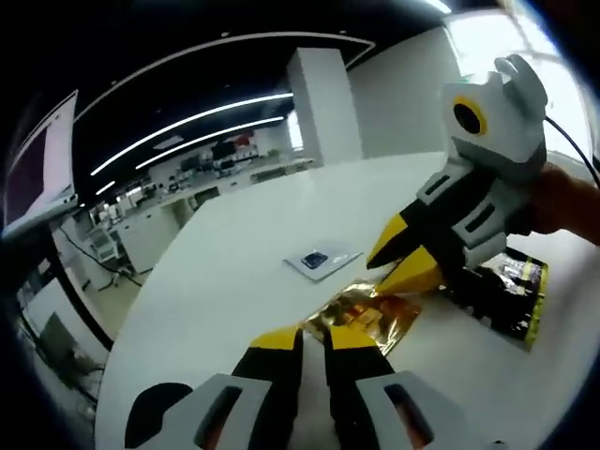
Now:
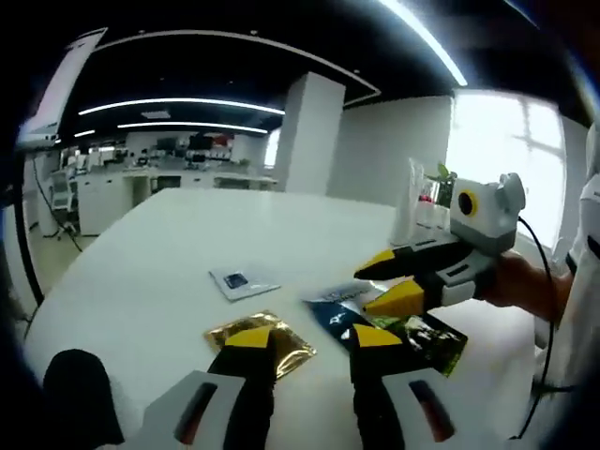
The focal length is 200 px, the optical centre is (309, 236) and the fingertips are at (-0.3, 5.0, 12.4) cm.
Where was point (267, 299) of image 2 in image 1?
[353, 269]
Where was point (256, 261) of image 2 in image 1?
[324, 237]
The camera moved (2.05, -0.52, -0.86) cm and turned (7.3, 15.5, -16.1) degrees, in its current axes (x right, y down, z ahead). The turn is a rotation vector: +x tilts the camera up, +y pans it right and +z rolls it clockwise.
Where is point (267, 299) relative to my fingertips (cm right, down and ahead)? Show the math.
In image 1: (353, 269)
Lens distortion: too large to triangulate
Depth ≈ 18.5 cm
Right of the camera ≈ -4.1 cm
Down from the camera ≈ 6.1 cm
From the fingertips = (right, down, depth) - fingertips = (-4.1, 6.1, 18.5) - (-0.3, 5.0, 12.4) = (-3.8, 1.1, 6.1) cm
Would closing now pinch that exact spot? no
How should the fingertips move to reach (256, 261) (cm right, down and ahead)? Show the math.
In image 1: (324, 237)
Lens distortion: too large to triangulate
Depth ≈ 25.6 cm
Right of the camera ≈ -7.0 cm
Down from the camera ≈ 3.2 cm
From the fingertips = (right, down, depth) - fingertips = (-7.0, 3.2, 25.6) - (-0.3, 5.0, 12.4) = (-6.7, -1.8, 13.2) cm
Would closing now pinch that exact spot? no
